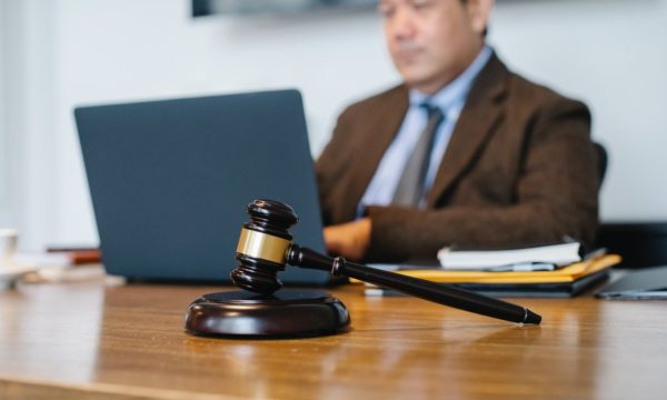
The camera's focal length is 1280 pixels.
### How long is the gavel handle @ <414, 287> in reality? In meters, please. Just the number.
0.23

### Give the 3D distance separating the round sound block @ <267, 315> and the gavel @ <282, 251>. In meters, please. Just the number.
0.06

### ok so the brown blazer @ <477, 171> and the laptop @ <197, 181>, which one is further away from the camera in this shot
brown blazer

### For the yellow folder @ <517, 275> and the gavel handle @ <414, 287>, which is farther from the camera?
yellow folder

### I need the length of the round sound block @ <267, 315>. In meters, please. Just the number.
0.14

